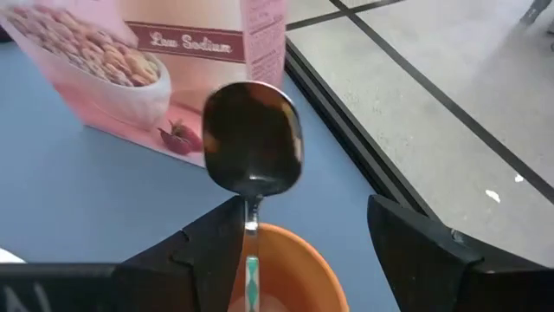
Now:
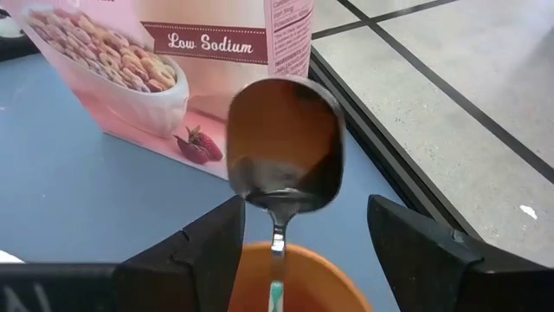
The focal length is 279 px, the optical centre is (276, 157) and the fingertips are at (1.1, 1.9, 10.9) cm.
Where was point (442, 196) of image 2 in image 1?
[406, 181]
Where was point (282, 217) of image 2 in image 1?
[255, 200]
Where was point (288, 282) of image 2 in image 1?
[263, 257]
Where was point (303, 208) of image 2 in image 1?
[271, 192]
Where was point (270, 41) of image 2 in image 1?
[247, 42]
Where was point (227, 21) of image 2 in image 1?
[207, 23]
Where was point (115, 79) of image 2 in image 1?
[97, 73]
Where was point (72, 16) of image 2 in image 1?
[54, 13]
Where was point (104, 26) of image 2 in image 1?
[87, 23]
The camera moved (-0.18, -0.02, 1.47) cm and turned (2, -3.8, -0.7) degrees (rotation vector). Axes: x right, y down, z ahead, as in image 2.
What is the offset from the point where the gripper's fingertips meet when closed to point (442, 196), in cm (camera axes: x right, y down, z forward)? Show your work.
Same point in image 1: (406, 181)
Lens distortion: small
Without the rotation = (406, 181) rotated by (-2, 3.8, 0.7) degrees = (429, 194)
Disparity in x = 429 − 442 = -13 px
Pixels from centre = 429 − 276 = 153 px
Depth = (focal length × move right − pixels from centre × move ahead) / disparity = (279 × (-0.18) − 153 × 1.47) / (-13) = (-50.22 − 224.91) / (-13) = -275.13 / (-13) = 21.2 cm
Right of the camera = (x − centre x) × depth / focal length = (442 − 276) × 21.2 / 279 = 12.6 cm
Down from the camera = (y − centre y) × depth / focal length = (196 − 157) × 21.2 / 279 = 3.0 cm
From the fingertips = (right, down, depth) − fingertips = (12.6, 3.0, 21.2) − (1.1, 1.9, 10.9) = (11.5, 1.1, 10.3) cm
Between the fingers? no
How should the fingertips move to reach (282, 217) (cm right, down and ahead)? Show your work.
Same point in image 1: (255, 200)
Lens distortion: small
Without the rotation = (255, 200) rotated by (-2, 3.8, 0.7) degrees = (273, 210)
Disparity in x = 273 − 282 = -9 px, too small to triangulate
Estimated depth ≈ 11.0 cm
Right of the camera = (x − centre x) × depth / focal length = (282 − 276) × 11.0 / 279 = 0.2 cm
Down from the camera = (y − centre y) × depth / focal length = (217 − 157) × 11.0 / 279 = 2.4 cm
From the fingertips = (right, down, depth) − fingertips = (0.2, 2.4, 11.0) − (1.1, 1.9, 10.9) = (-0.9, 0.5, 0.1) cm
Between the fingers? yes
